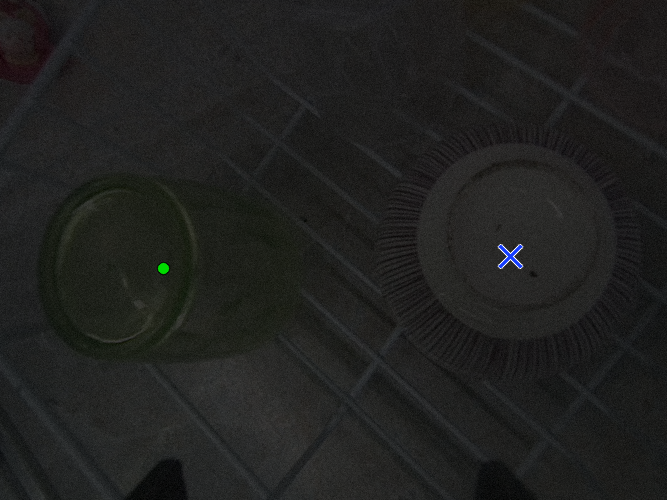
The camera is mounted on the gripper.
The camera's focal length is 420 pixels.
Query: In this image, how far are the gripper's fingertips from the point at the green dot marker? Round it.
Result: roughly 9 cm
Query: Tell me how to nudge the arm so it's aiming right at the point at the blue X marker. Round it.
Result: Roughly 7 cm to the right and 1 cm up.
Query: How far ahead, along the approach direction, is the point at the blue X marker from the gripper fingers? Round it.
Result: 7 cm.
